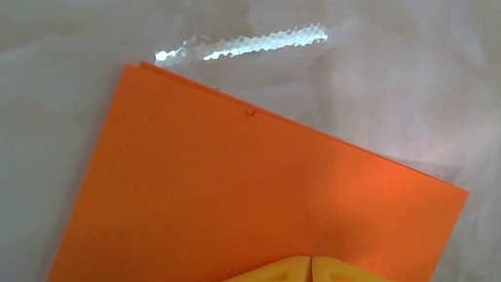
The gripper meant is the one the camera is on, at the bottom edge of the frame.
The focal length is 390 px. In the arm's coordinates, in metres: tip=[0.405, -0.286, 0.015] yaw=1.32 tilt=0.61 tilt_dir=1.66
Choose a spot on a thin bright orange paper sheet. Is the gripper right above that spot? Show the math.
Thin bright orange paper sheet: at (207, 188)
Spot straight below the gripper: (308, 274)
Gap right in the image ≈ -0.025 m
Gap up in the image ≈ 0.028 m
Image right, in the arm's axes = (cos(yaw), sin(yaw)) = (cos(1.32), sin(1.32)) = (0.248, 0.969)
Image up, in the arm's axes = (-sin(yaw), cos(yaw)) = (-0.969, 0.248)
Move = gap right × image right + gap up × image up = -0.025 × (0.248, 0.969) + 0.028 × (-0.969, 0.248) = (-0.033, -0.017) m
Goal = tip + move = (0.405, -0.286) + (-0.033, -0.017) = (0.372, -0.303) m
Distance to move = √((-0.033)² + (-0.017)²) = 0.037 m
Lined up (within 0.02 m)? 0.037 ≥ 0.02, so no
